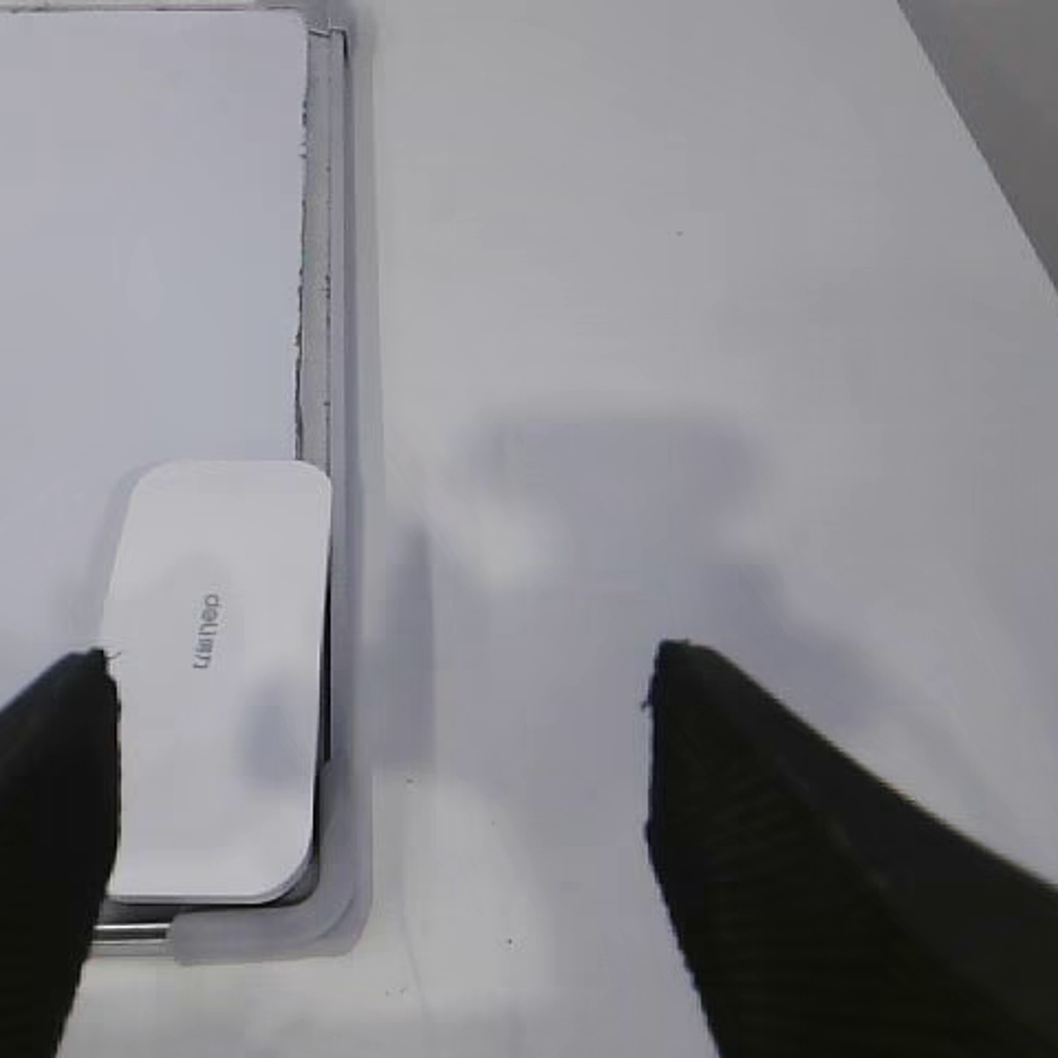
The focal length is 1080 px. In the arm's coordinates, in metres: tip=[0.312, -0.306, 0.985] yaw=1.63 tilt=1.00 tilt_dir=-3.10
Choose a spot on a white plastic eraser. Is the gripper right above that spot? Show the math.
White plastic eraser: at (217, 596)
Where the gripper would land: (354, 987)
Offset right in the image: about -0.038 m
Offset up in the image: about 0.093 m
Image right, in the arm's axes = (cos(yaw), sin(yaw)) = (cos(1.63), sin(1.63)) = (-0.059, 0.998)
Image up, in the arm's axes = (-sin(yaw), cos(yaw)) = (-0.998, -0.059)
Move = offset right * image right + offset up * image up = -0.038 * (-0.059, 0.998) + 0.093 * (-0.998, -0.059) = (-0.091, -0.043) m
Target = tip + move = (0.312, -0.306) + (-0.091, -0.043) = (0.221, -0.349) m
Distance to move = sqrt((-0.091)^2 + (-0.043)^2) = 0.101 m
Lined up (within 0.02 m)? 0.101 >= 0.02, so no
